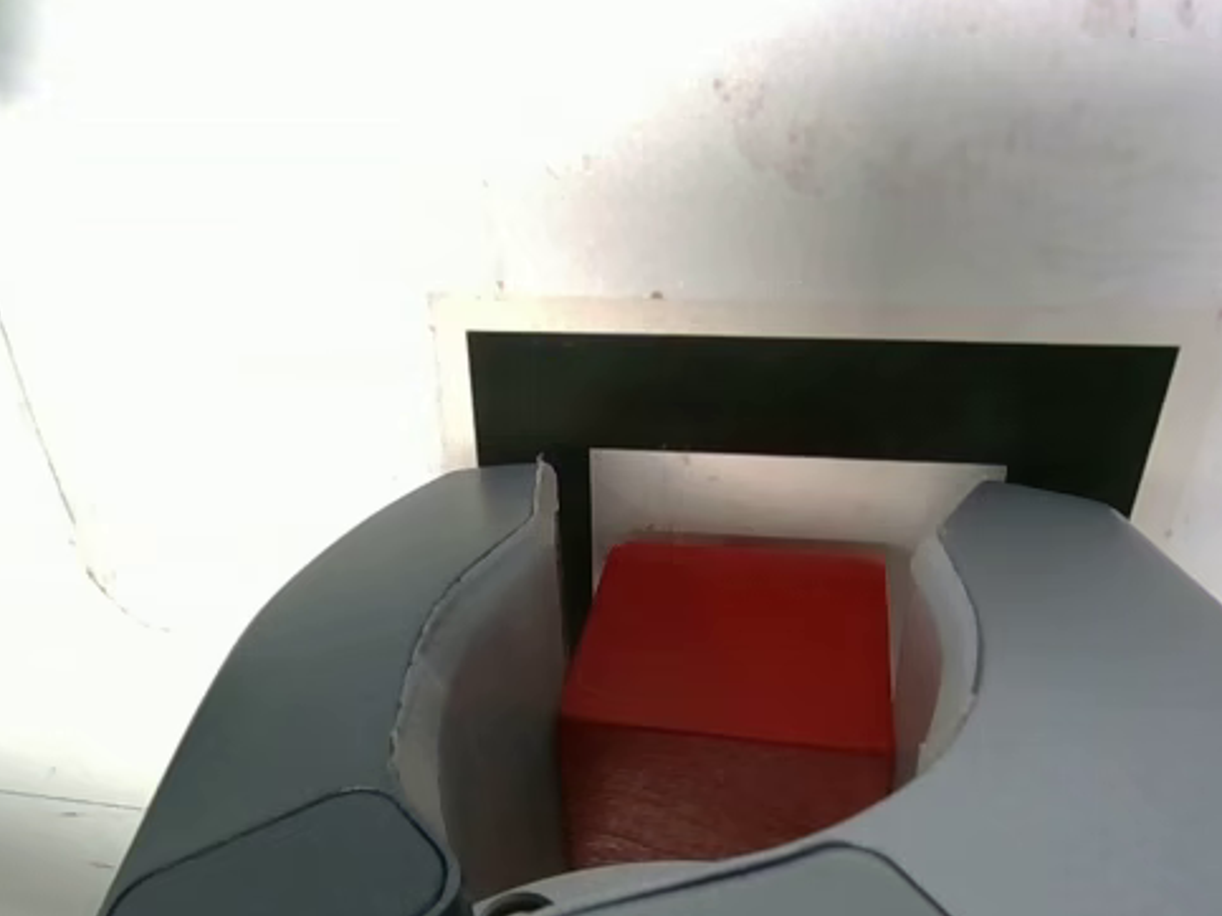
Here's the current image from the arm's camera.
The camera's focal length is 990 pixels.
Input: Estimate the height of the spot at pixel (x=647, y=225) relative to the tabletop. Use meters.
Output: 0.000 m
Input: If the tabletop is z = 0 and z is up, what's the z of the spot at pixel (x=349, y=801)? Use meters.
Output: 0.089 m
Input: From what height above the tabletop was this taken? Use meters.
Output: 0.139 m
